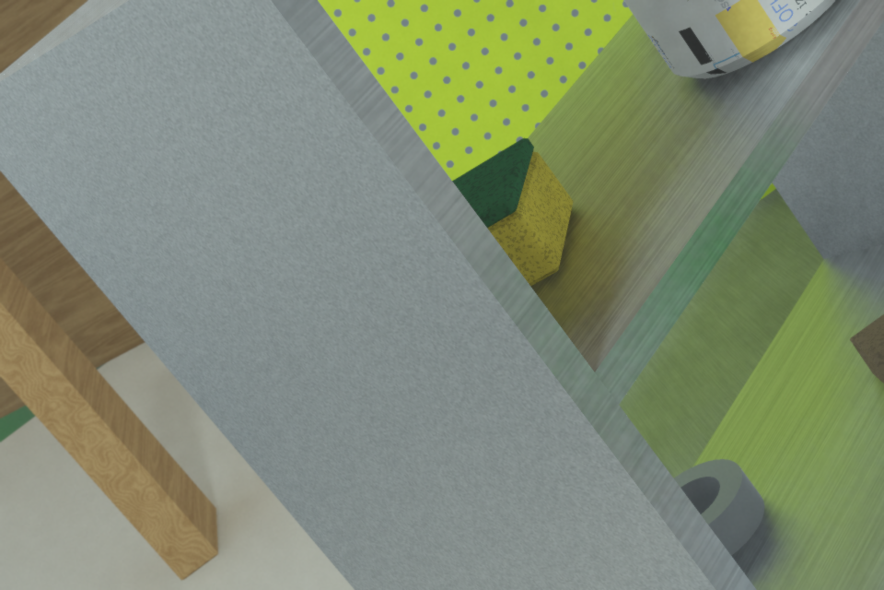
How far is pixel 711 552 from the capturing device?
566 millimetres

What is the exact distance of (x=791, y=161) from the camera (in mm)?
903

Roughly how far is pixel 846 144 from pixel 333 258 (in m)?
0.404

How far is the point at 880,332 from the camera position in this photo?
784mm

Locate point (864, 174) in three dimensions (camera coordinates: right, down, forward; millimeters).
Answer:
(216, -62, 883)

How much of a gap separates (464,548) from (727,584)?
108 millimetres

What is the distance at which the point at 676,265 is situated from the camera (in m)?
0.581

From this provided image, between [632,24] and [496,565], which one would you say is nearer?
[496,565]

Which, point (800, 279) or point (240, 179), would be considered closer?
point (240, 179)

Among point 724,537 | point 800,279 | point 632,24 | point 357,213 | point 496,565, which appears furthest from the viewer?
point 800,279

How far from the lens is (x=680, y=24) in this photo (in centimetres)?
69.3

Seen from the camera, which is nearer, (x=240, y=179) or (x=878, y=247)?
(x=240, y=179)

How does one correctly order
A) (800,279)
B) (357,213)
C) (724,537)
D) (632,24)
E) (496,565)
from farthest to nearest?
(800,279) → (632,24) → (724,537) → (496,565) → (357,213)

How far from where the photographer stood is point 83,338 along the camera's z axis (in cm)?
491.4

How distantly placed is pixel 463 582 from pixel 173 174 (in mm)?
192

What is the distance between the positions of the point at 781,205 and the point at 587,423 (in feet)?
1.833

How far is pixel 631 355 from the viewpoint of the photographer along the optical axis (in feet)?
1.835

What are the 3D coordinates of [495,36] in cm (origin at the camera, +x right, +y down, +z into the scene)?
(3.3, -15.6, 104.2)

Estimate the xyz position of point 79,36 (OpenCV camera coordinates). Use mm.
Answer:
(-116, -83, 554)

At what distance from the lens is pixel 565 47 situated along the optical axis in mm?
1050

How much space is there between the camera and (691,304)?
1.031 metres

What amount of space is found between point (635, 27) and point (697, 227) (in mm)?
280

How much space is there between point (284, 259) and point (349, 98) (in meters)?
0.088
